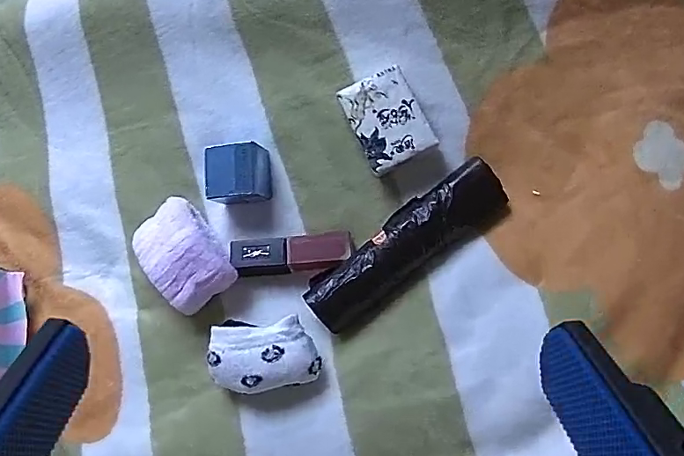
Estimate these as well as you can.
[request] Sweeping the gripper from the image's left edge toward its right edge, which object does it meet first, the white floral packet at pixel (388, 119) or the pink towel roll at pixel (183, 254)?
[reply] the pink towel roll
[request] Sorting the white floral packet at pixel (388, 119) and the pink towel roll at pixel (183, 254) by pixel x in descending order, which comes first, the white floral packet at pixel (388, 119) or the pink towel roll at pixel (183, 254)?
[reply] the white floral packet
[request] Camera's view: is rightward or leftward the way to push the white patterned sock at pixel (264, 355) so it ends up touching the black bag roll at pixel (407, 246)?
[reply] rightward
